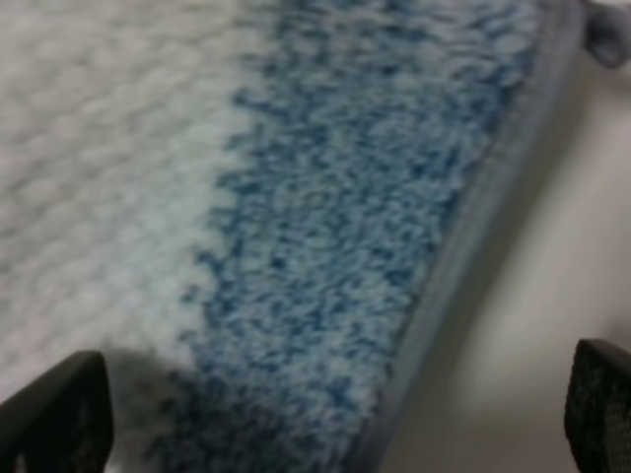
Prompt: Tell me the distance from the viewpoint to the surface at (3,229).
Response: roughly 0.116 meters

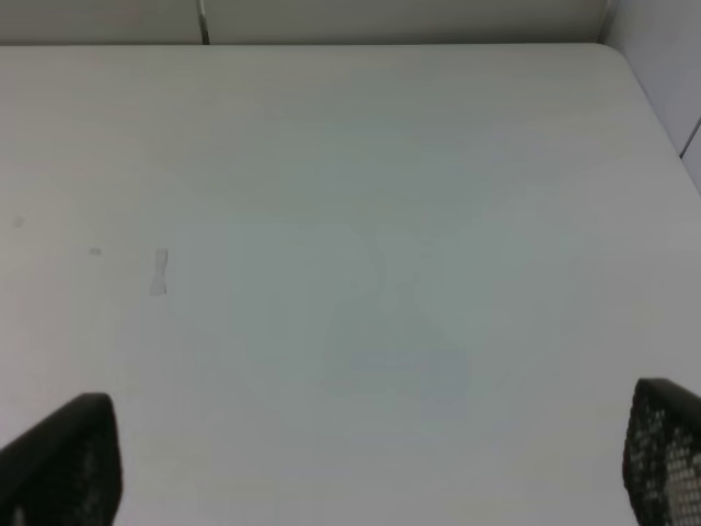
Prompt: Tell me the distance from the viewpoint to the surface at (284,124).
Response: roughly 0.580 meters

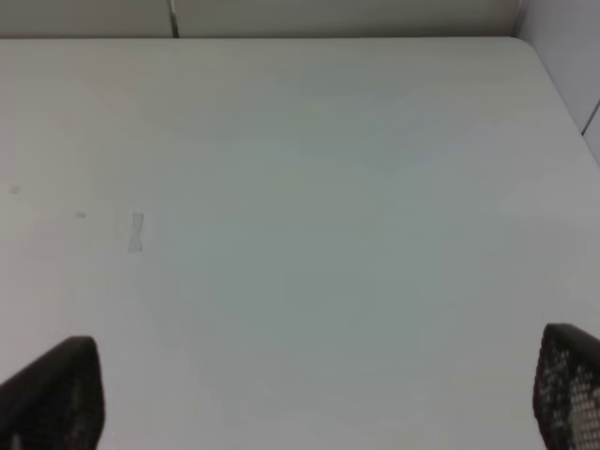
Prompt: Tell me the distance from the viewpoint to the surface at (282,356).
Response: roughly 0.397 meters

